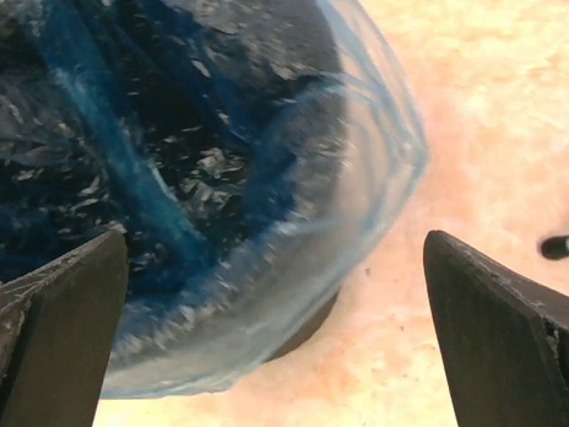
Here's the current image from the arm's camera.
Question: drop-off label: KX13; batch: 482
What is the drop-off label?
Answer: The drop-off label is KX13.

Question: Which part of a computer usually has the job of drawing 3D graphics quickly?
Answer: The graphics card (GPU)

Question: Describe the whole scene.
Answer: A dark bin lined with a translucent blue plastic bag takes up the left and middle of the view. It stands on a pale, orange-tinted mottled surface, with a small dark object at the right edge. Two dark gripper fingers reach in from the lower left and lower right.

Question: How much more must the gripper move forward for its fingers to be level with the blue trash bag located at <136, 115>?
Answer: 203 millimeters.

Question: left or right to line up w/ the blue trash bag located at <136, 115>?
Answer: Left.

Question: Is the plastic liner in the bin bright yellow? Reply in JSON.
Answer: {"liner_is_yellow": false, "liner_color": "translucent blue"}

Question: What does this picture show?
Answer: It shows a bin lined with a blue plastic bag on a mottled, pale orange surface, seen between two dark gripper fingers.

